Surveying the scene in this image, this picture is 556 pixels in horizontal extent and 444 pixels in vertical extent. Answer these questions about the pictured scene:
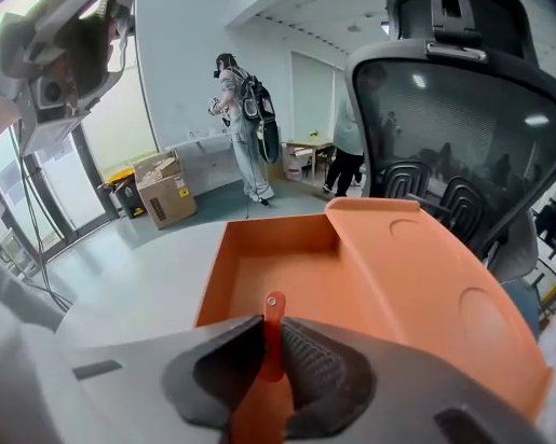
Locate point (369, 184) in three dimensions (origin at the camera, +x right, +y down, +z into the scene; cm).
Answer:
(30.1, -12.7, 49.8)

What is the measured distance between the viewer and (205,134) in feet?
6.731

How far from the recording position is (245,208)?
201.1 cm

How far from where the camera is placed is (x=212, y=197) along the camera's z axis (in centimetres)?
226.2

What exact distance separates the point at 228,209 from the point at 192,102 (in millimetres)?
1498

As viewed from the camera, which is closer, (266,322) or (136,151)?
(266,322)

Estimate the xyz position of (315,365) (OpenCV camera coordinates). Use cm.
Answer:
(1.8, 6.8, 6.0)

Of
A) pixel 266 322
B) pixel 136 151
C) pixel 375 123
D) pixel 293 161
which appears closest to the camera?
pixel 266 322

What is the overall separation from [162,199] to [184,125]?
106.0 centimetres

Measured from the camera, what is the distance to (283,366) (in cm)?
8.7

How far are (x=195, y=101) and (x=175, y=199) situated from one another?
4.361 ft

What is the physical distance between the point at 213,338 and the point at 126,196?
280.9cm

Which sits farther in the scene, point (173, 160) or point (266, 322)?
point (173, 160)

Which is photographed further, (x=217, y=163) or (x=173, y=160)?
(x=217, y=163)

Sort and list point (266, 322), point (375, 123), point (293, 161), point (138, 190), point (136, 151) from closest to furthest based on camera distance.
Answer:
point (266, 322), point (375, 123), point (138, 190), point (136, 151), point (293, 161)

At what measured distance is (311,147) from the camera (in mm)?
2707

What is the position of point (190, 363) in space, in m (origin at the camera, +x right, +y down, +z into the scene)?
(-0.032, 0.051, 0.043)

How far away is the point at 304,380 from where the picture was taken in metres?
0.064

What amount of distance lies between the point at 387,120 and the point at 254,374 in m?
0.530

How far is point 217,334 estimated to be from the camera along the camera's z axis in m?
0.069

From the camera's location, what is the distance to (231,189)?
247.7 centimetres

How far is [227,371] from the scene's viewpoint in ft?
0.193
